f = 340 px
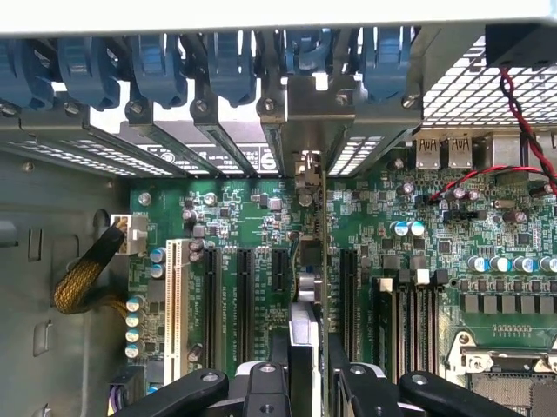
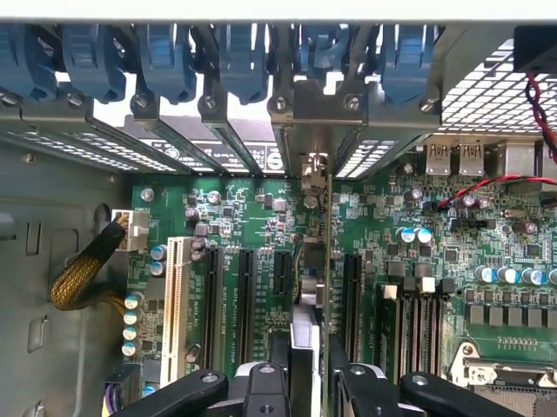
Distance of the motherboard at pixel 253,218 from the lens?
208 millimetres
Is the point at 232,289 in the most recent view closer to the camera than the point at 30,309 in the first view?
No
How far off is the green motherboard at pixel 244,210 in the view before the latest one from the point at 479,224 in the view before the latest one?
141 millimetres
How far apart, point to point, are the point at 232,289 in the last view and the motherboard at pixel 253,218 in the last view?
45 millimetres
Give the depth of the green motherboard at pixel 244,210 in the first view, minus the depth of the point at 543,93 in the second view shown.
94 millimetres
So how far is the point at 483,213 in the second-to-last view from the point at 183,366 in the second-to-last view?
199 millimetres
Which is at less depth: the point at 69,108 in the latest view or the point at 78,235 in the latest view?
The point at 69,108 in the latest view
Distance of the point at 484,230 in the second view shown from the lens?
199 millimetres
